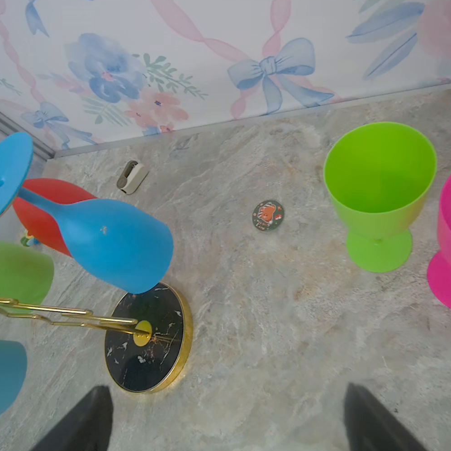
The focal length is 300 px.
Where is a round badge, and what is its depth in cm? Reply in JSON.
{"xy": [267, 216], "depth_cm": 46.1}
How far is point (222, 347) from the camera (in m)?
0.423
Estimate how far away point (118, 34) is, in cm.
49.0
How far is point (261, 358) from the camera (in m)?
0.395
